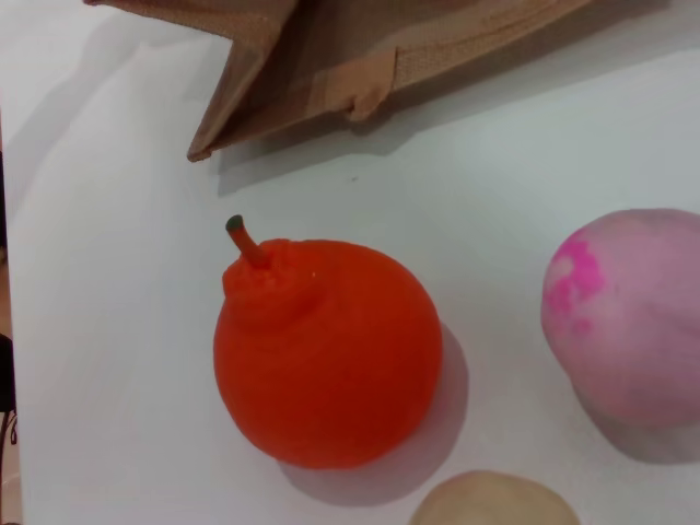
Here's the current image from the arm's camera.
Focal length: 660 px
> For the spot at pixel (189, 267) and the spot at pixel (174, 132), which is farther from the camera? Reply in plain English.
Out of the spot at pixel (189, 267) and the spot at pixel (174, 132), the one further from the camera is the spot at pixel (174, 132).
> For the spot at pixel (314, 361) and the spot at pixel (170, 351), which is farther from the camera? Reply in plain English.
Out of the spot at pixel (314, 361) and the spot at pixel (170, 351), the one further from the camera is the spot at pixel (170, 351).
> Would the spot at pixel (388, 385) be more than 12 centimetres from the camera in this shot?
Yes
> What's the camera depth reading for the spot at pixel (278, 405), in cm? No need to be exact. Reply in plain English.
Looking through the camera, the spot at pixel (278, 405) is about 21 centimetres away.
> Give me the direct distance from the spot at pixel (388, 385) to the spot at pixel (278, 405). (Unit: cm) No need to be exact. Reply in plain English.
distance from the spot at pixel (388, 385) to the spot at pixel (278, 405) is roughly 4 centimetres
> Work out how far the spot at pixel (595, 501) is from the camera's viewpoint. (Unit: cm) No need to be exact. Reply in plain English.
The spot at pixel (595, 501) is at a depth of 21 centimetres.
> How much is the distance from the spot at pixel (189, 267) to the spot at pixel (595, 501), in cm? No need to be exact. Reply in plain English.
The spot at pixel (595, 501) lies at a distance from the spot at pixel (189, 267) of about 21 centimetres.
